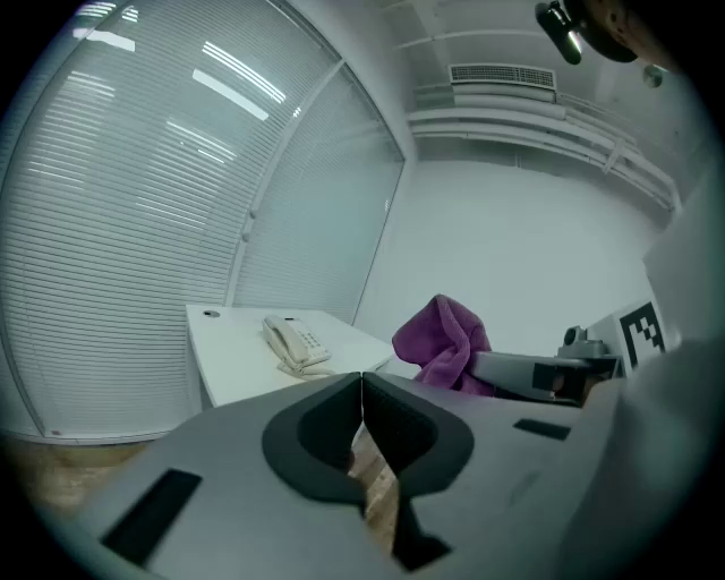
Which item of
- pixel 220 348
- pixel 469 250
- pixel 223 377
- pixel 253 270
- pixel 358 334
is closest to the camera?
pixel 223 377

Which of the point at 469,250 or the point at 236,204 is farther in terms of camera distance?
the point at 469,250

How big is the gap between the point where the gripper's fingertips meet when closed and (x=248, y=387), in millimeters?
372

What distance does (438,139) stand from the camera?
148.1 cm

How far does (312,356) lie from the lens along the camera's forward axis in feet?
1.568

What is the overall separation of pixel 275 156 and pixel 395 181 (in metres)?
1.157

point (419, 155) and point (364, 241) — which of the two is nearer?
point (364, 241)

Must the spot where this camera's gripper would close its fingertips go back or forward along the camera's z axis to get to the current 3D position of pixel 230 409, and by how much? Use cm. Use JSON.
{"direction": "back", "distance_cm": 5.7}

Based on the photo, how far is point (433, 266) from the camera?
134.0 cm

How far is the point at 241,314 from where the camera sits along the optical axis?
658 mm

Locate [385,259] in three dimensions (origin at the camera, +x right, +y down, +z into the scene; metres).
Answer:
(0.183, -0.269, 1.527)

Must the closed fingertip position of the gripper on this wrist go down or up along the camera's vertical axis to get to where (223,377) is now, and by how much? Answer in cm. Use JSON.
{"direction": "down", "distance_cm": 14.8}

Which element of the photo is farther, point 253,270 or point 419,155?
point 419,155

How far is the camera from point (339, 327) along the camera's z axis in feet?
3.130

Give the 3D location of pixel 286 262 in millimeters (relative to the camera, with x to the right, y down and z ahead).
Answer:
(-417, -144, 845)

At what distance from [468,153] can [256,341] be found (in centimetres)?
227.7

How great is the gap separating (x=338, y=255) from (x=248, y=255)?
0.583 metres

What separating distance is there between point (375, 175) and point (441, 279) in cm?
97.8

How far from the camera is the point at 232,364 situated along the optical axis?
0.355 meters

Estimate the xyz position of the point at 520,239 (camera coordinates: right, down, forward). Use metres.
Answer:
(1.232, -0.399, 1.057)

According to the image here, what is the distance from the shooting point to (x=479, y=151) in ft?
4.171

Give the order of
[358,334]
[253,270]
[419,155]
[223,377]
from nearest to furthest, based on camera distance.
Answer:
[223,377], [253,270], [358,334], [419,155]

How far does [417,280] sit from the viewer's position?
1.381m

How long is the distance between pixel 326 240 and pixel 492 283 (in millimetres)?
1232

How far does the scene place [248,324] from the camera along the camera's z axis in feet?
1.961

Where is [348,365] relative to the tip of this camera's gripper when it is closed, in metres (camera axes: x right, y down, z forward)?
(-0.068, 0.212, 0.457)

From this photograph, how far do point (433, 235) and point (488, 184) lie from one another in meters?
0.748
